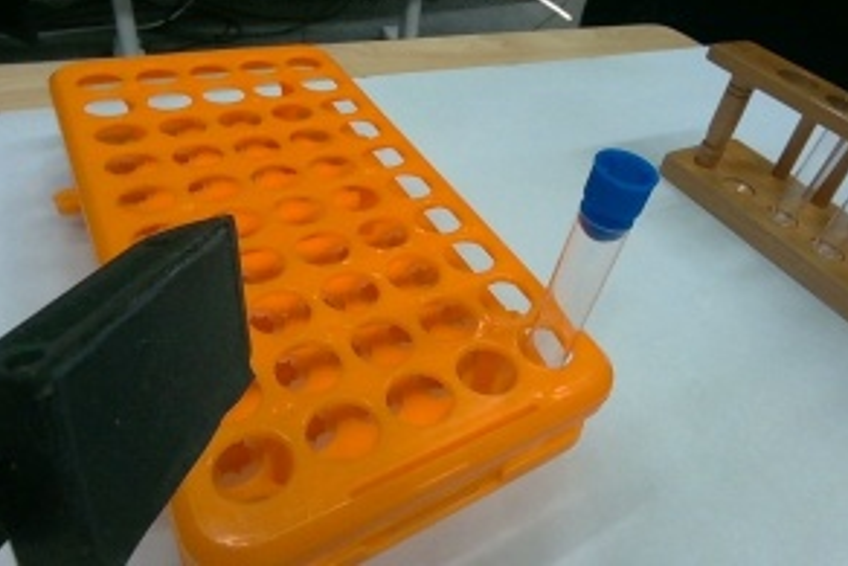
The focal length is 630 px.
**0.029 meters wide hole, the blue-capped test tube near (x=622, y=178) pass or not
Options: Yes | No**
Yes

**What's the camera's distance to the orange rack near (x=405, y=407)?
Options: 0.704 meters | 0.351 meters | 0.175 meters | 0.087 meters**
0.175 meters

